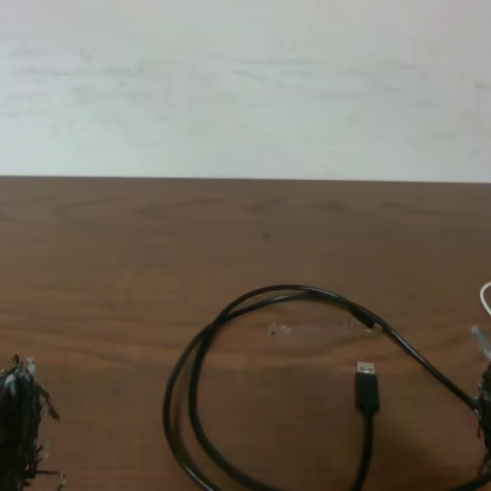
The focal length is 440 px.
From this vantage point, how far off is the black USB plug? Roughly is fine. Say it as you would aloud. Thirty-one centimetres.
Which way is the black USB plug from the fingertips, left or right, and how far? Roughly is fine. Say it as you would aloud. Right by eight centimetres.
